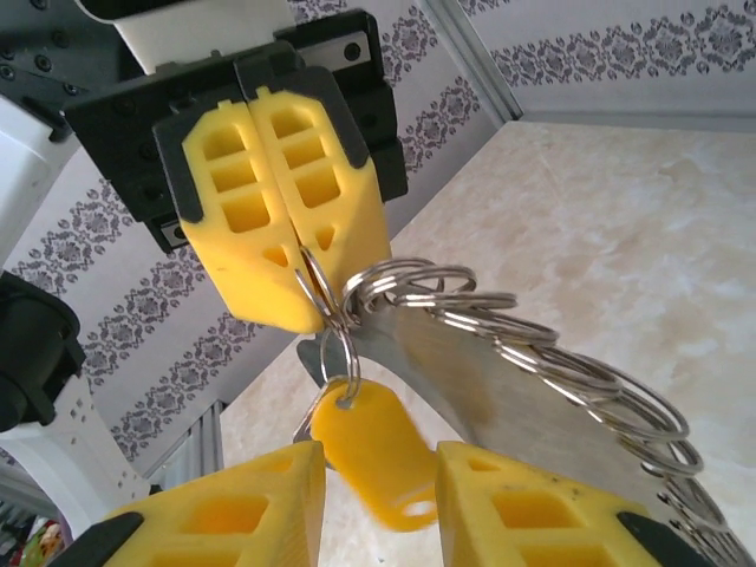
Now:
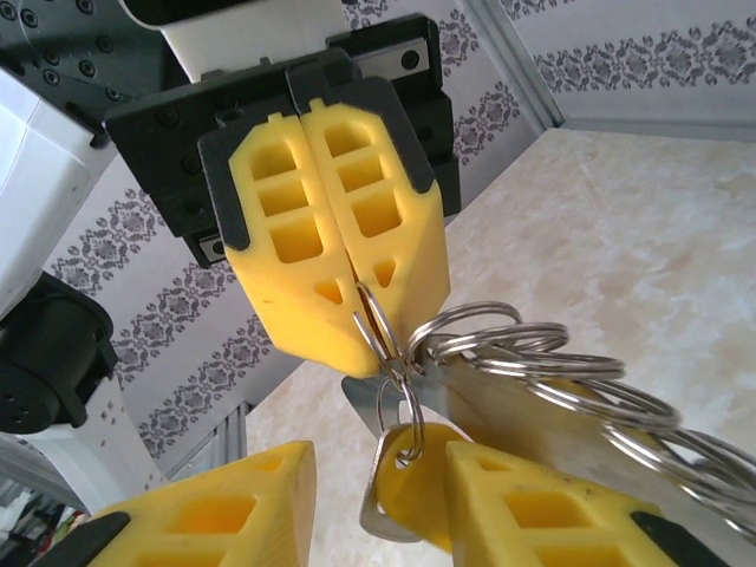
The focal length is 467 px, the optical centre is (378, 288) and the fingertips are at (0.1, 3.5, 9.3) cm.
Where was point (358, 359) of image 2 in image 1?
[304, 315]
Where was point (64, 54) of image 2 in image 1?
[19, 49]
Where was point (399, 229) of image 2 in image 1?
[338, 200]
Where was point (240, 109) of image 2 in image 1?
[193, 97]
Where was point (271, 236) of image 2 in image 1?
[222, 209]
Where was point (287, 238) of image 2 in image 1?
[238, 210]
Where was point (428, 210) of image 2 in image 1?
[363, 183]
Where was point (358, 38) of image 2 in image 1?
[303, 32]
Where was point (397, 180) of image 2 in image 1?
[336, 157]
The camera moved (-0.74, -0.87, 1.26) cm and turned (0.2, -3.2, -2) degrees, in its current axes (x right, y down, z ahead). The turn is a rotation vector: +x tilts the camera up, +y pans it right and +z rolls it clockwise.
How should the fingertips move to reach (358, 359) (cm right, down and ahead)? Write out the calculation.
Match in image 1: (304, 315)
Lens distortion: small
Corrected for the turn = (304, 315) rotated by (-0.2, 3.2, 2) degrees = (330, 314)
Disparity in y = 314 - 359 = -45 px
Pixels from centre = 314 - 288 = 26 px
Depth = (focal length × move down - pixels from centre × move ahead) / disparity = (467 × (-0.87) - 26 × 1.26) / (-45) = (-406.29 - 32.76) / (-45) = -439.05 / (-45) = 9.8 cm
Right of the camera = (x - centre x) × depth / focal length = (358 - 378) × 9.8 / 467 = -0.4 cm
Down from the camera = (y - centre y) × depth / focal length = (359 - 288) × 9.8 / 467 = 1.5 cm
From the fingertips = (right, down, depth) - fingertips = (-0.4, 1.5, 9.8) - (0.1, 3.5, 9.3) = (-0.5, -2.0, 0.5) cm
If I closed now, would that point be between the fingertips? maybe
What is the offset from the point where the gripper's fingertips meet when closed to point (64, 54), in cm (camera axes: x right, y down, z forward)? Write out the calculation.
Match in image 1: (19, 49)
Lens distortion: small
Corrected for the turn = (19, 49) rotated by (-0.2, 3.2, 2) degrees = (67, 49)
Disparity in y = 49 - 54 = -5 px, too small to triangulate
Depth ≈ 18.2 cm
Right of the camera ≈ -12.4 cm
Down from the camera ≈ -9.3 cm
From the fingertips = (right, down, depth) - fingertips = (-12.4, -9.3, 18.2) - (0.1, 3.5, 9.3) = (-12.5, -12.8, 8.9) cm
If I closed now, would that point be between the fingertips? no
